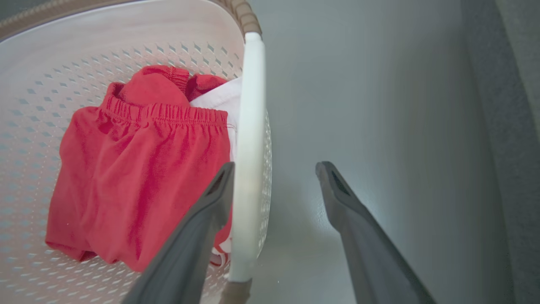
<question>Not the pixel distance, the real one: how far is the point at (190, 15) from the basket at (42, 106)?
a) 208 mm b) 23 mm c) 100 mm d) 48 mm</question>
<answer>a) 208 mm</answer>
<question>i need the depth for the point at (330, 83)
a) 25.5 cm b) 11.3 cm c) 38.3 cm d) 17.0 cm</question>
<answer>a) 25.5 cm</answer>
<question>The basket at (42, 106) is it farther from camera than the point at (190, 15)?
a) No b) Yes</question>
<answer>b) Yes</answer>
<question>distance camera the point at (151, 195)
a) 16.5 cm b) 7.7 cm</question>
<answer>a) 16.5 cm</answer>
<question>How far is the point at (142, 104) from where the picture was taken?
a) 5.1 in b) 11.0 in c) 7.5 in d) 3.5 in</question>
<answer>c) 7.5 in</answer>
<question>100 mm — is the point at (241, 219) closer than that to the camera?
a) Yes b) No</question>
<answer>a) Yes</answer>
